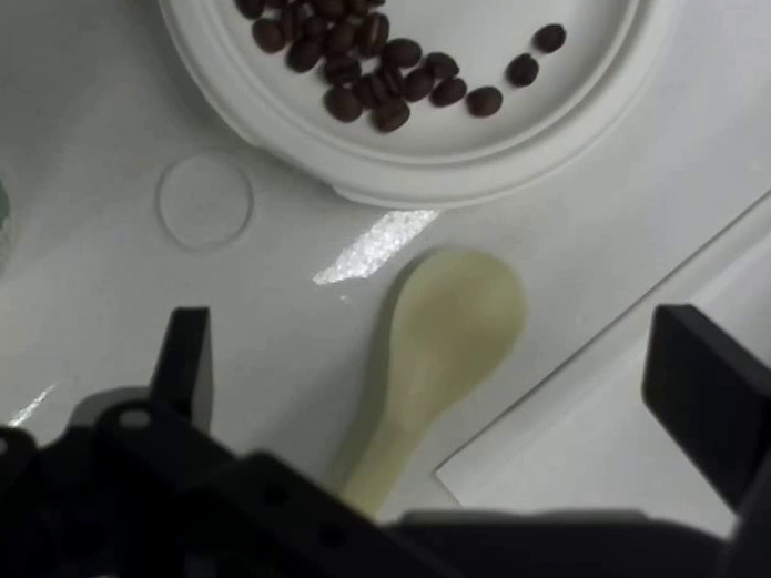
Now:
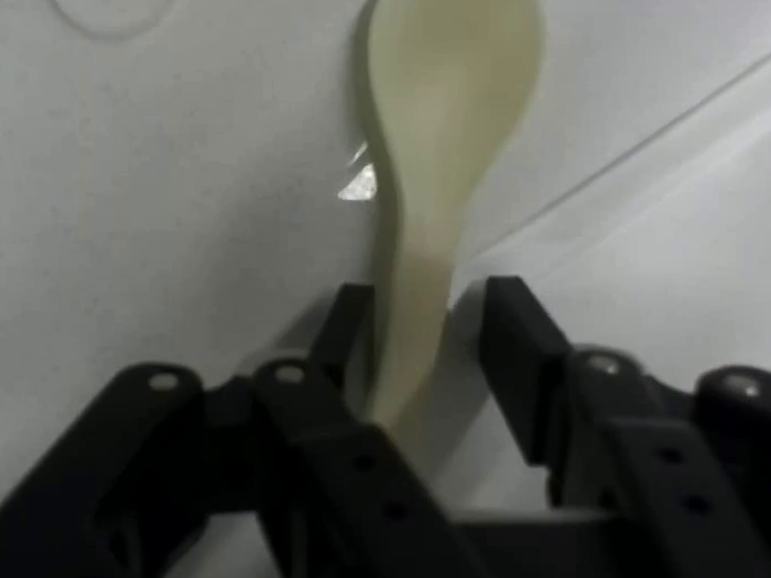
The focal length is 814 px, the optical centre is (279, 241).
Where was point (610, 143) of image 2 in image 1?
[534, 388]
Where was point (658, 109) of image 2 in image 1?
[573, 370]
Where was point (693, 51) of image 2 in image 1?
[608, 333]
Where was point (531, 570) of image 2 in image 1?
on the gripper
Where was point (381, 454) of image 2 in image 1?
on the gripper
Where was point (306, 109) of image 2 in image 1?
[321, 324]
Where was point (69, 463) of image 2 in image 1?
on the gripper
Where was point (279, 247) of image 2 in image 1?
[282, 417]
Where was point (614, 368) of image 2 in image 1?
on the gripper
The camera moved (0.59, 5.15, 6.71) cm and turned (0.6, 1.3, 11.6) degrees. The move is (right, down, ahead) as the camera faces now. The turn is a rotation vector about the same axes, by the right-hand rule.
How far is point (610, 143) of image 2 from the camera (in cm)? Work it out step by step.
Match in image 1: (534, 388)
Lens distortion: small
Without the rotation = (534, 388) rotated by (-0.6, -1.3, -11.6) degrees = (539, 344)
Shift in y = 344 - 143 = 201 px
Pixels from centre = 344 - 241 = 103 px
Depth = (focal length * move down - pixels from centre * move ahead) / shift = (814 * 5.15 - 103 * 6.71) / 201 = (4192.1 - 691.13) / 201 = 3500.97 / 201 = 17.4 cm
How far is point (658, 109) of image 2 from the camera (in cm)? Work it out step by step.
Match in image 1: (573, 370)
Lens distortion: small
Without the rotation = (573, 370) rotated by (-0.6, -1.3, -11.6) degrees = (573, 318)
Shift in y = 318 - 109 = 209 px
Pixels from centre = 318 - 241 = 77 px
Depth = (focal length * move down - pixels from centre * move ahead) / shift = (814 * 5.15 - 77 * 6.71) / 209 = (4192.1 - 516.67) / 209 = 3675.43 / 209 = 17.6 cm
